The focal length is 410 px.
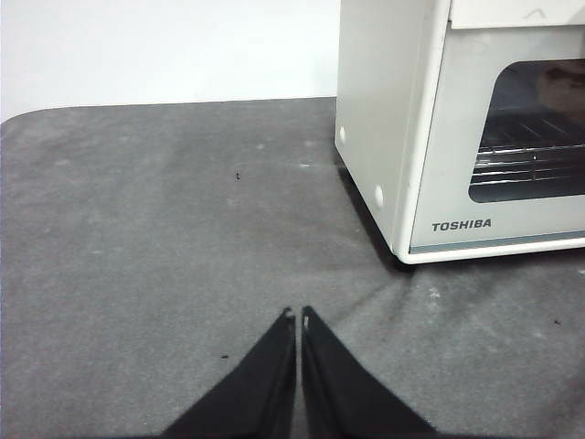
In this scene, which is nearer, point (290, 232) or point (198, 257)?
point (198, 257)

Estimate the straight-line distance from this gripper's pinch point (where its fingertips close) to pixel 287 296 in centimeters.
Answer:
16.3

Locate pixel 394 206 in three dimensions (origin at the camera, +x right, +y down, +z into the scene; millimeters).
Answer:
(62, -9, 272)

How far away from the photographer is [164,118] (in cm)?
60.3

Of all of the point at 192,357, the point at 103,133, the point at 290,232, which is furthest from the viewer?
the point at 103,133

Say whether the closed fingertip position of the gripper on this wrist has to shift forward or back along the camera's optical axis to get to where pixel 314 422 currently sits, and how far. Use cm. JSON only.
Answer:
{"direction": "back", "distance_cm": 4.3}

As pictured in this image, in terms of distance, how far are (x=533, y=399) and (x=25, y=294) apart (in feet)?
1.089

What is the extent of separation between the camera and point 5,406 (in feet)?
0.731

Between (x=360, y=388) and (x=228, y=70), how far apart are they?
63.2 cm

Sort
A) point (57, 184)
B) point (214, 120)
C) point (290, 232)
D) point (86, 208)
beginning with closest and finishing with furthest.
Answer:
point (290, 232), point (86, 208), point (57, 184), point (214, 120)

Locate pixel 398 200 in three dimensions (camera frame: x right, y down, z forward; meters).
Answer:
(0.063, -0.012, 0.266)

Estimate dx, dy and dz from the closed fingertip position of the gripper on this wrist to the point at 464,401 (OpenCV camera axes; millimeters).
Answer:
(89, 71, 93)

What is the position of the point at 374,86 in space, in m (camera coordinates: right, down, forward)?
(0.053, -0.095, 0.296)

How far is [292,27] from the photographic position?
24.29 inches

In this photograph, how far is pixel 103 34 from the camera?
0.591 meters

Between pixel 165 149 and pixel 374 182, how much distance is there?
29.8 centimetres

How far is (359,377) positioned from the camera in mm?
81

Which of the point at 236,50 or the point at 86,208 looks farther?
the point at 236,50

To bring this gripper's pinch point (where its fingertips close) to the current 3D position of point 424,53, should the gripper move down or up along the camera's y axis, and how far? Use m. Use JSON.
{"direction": "up", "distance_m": 0.112}

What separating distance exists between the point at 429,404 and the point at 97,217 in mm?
315

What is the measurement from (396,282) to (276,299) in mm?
89

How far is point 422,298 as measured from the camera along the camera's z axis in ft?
0.955

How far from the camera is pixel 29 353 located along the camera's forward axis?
0.828 ft

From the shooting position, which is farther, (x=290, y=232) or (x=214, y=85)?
(x=214, y=85)

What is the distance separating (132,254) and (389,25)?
25.2 centimetres

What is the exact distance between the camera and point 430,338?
261 mm

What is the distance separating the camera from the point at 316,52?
0.641 metres
